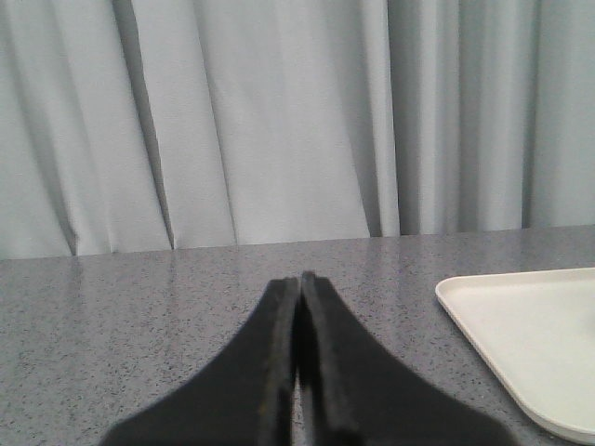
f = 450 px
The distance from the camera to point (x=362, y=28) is 60.2 centimetres.
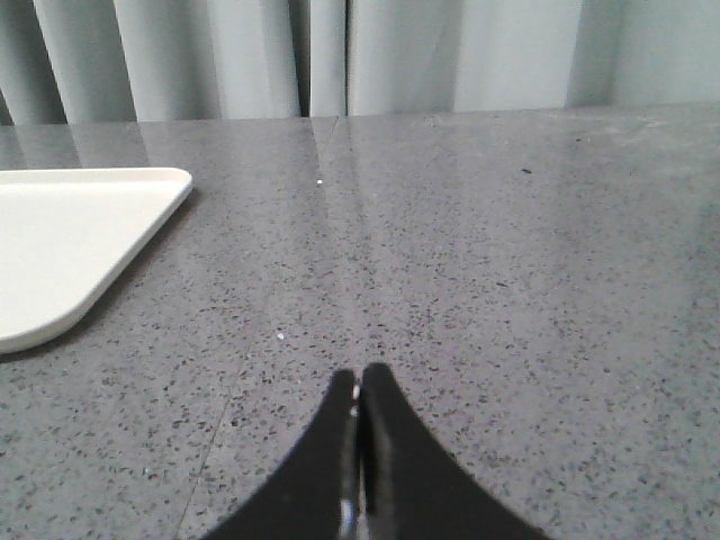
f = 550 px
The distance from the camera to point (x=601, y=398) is 21.4 centimetres.
